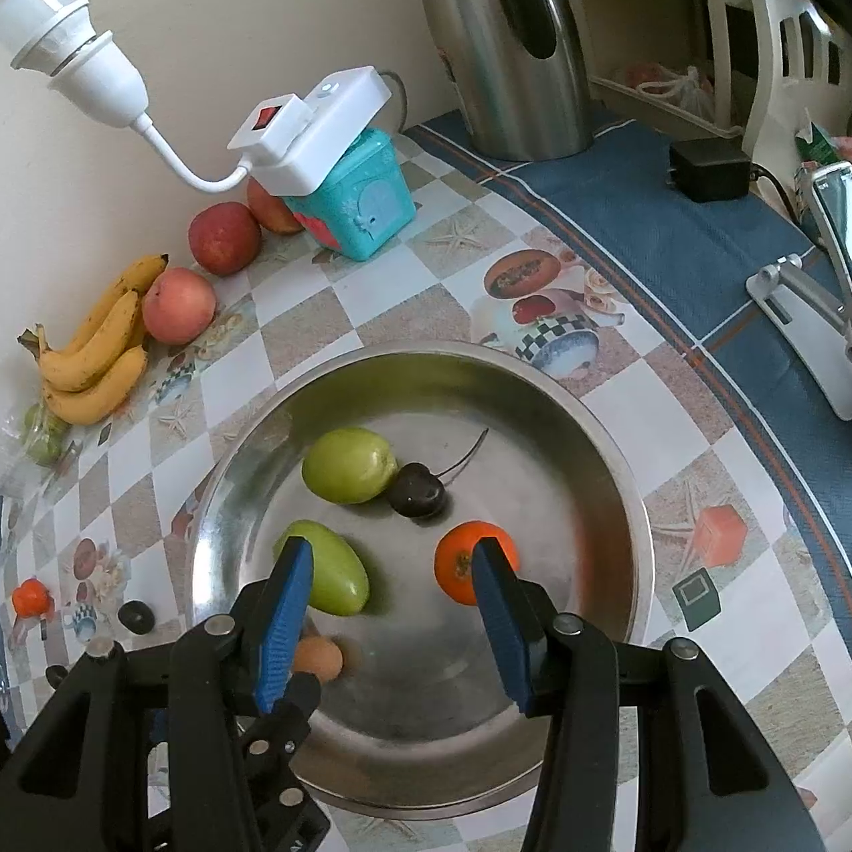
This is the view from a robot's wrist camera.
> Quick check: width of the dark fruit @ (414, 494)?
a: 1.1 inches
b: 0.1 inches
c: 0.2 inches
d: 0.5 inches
a
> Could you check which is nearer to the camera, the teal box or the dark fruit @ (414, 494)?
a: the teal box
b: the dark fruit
b
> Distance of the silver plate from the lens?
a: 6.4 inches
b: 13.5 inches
a
